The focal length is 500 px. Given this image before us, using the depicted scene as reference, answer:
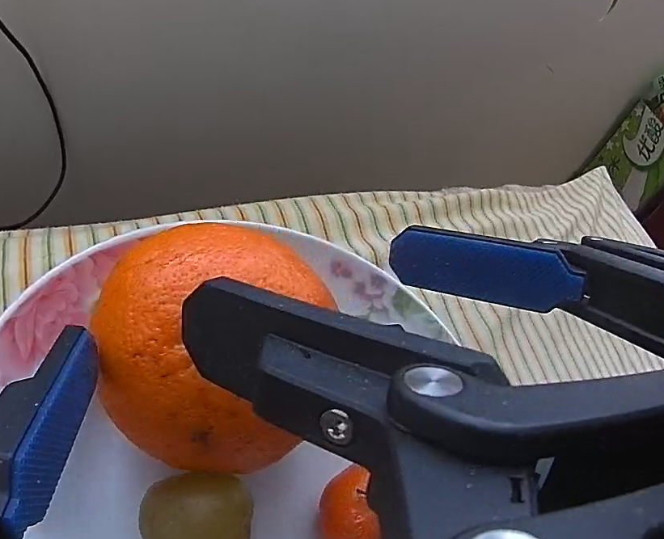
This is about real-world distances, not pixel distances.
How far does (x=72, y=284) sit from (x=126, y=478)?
6.5cm

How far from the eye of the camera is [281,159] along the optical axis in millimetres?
427

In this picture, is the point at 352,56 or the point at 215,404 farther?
the point at 352,56

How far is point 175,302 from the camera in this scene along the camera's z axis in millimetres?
115

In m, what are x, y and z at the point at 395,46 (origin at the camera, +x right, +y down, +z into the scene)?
(0.056, -0.174, 0.367)

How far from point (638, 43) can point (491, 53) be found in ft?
0.949

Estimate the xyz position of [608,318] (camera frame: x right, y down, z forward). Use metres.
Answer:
(0.072, 0.015, 0.114)

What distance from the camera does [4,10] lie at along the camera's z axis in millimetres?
206

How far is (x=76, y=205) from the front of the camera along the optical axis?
0.367 m

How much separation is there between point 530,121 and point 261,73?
0.371 meters

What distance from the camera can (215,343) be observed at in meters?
0.083

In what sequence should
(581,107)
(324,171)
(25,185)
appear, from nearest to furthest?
(25,185)
(324,171)
(581,107)

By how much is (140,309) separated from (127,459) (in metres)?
0.062

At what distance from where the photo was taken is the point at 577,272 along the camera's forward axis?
0.121m

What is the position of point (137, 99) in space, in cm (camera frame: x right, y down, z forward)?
(-13.2, -11.6, 30.7)

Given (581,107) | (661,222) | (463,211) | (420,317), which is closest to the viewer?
(420,317)

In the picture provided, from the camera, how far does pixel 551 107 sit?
1.803ft

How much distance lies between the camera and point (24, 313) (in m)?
0.128

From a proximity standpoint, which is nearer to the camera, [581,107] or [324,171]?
[324,171]

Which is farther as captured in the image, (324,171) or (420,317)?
(324,171)

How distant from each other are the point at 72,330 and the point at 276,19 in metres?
0.270

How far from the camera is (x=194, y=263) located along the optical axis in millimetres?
121
